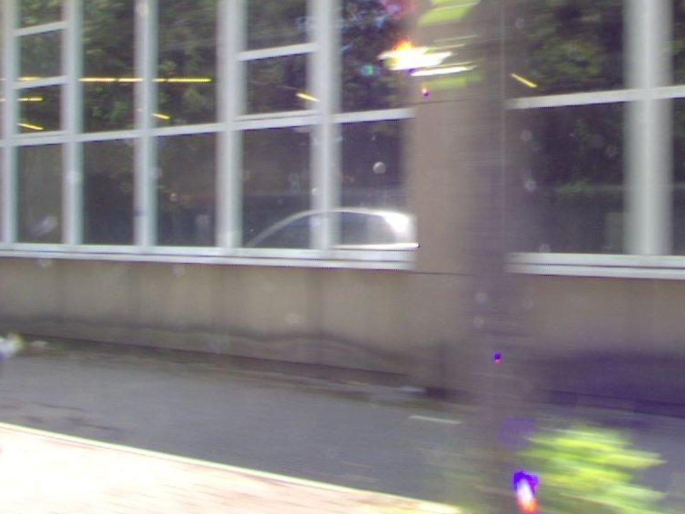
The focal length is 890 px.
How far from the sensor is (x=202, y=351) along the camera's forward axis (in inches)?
346

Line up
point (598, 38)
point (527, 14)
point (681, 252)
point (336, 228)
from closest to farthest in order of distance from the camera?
point (527, 14), point (681, 252), point (336, 228), point (598, 38)

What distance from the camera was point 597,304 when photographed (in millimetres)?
6224

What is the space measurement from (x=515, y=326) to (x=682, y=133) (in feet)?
11.8

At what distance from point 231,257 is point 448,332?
2675 millimetres

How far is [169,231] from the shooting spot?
10718mm

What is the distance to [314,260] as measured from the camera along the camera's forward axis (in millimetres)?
7914

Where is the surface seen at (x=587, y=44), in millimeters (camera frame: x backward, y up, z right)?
(-23849, 5647, 6798)

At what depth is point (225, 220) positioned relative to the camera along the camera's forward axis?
8648 mm

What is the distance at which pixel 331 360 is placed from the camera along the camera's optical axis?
778cm

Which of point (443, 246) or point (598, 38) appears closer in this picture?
point (443, 246)

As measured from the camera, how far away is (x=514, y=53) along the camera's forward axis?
297cm

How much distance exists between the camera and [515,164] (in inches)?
118

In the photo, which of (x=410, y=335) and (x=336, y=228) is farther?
(x=336, y=228)

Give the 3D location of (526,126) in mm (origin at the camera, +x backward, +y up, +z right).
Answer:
(-3078, 445, 655)

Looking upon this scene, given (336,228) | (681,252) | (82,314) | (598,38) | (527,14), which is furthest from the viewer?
(598,38)

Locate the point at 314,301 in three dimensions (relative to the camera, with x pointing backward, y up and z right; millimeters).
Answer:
(-7879, -366, -221)

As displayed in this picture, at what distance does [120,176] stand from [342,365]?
147 inches

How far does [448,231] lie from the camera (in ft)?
21.6

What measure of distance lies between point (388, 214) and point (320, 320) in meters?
1.43

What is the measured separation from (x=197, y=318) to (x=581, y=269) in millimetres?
3952

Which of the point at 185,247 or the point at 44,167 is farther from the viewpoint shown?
the point at 44,167

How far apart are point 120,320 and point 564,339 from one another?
497cm
